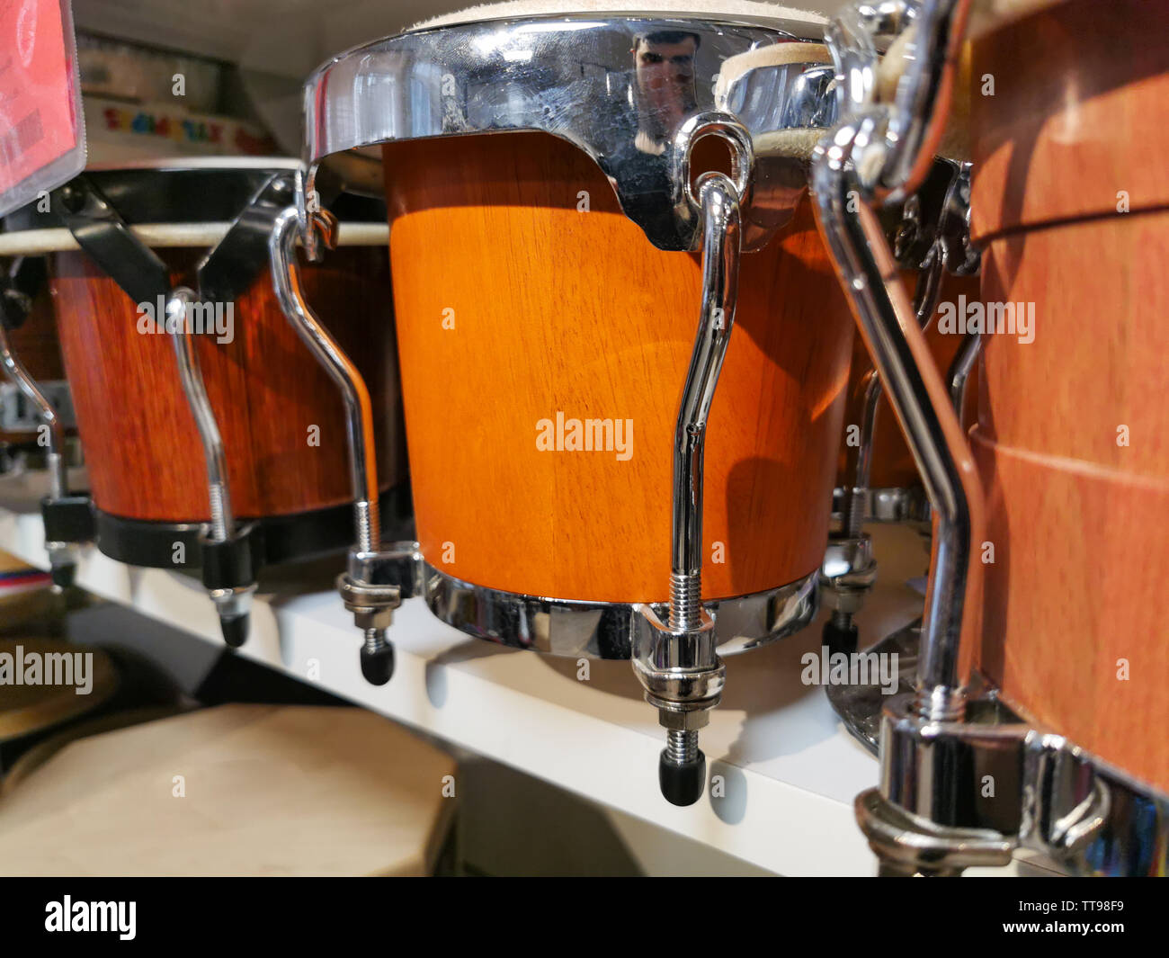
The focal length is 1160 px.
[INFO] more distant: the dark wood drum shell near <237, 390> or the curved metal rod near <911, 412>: The dark wood drum shell.
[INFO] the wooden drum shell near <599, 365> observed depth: 0.363 metres.
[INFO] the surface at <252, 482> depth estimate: 0.539 metres.
